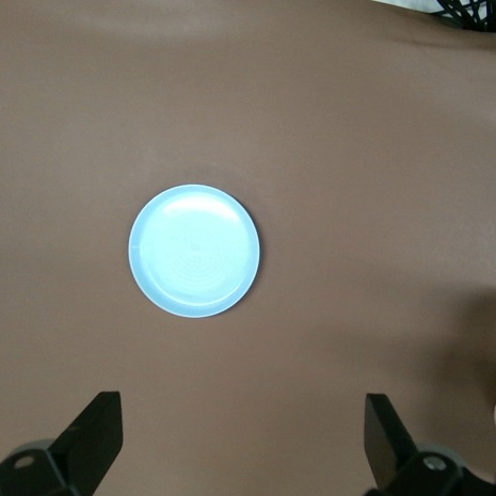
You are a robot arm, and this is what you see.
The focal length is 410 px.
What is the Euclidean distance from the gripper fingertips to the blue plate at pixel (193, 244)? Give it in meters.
0.439

